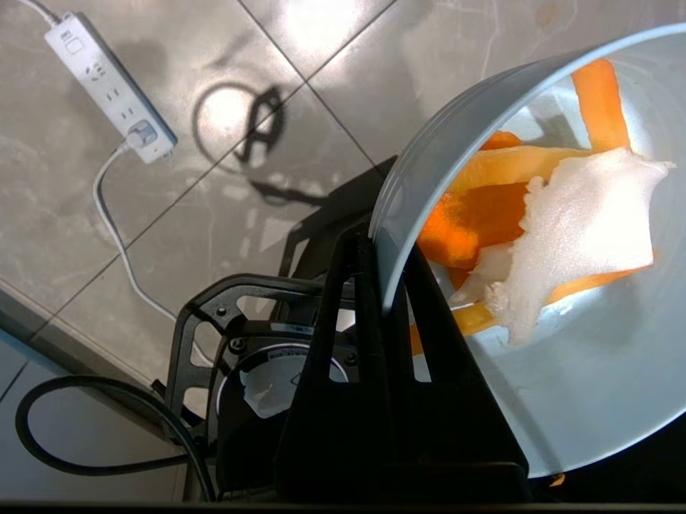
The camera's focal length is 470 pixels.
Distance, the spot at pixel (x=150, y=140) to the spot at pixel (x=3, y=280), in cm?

37.8cm

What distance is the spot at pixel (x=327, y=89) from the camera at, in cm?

Looks like 73.9cm.

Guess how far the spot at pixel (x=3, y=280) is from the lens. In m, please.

The camera is 0.785m from the spot at pixel (x=3, y=280).

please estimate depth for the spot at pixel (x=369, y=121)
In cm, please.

Somewhere near 77.2cm.

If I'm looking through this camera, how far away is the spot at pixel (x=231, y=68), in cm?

I'd say 70.1cm.

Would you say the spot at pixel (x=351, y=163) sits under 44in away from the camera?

Yes

